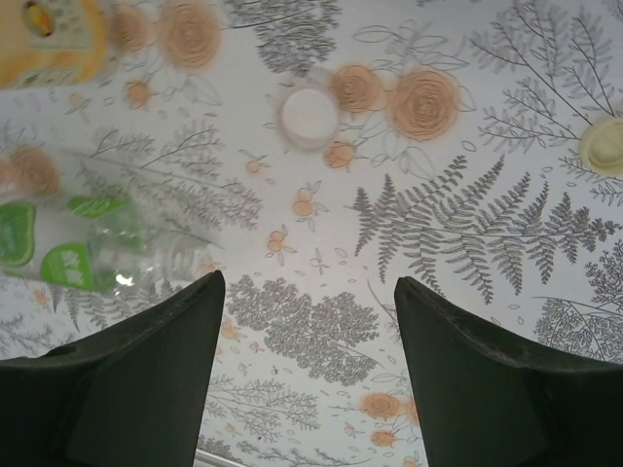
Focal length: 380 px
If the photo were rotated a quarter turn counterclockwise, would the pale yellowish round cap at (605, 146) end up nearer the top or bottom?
top
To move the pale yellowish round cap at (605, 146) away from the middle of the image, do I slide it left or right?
right
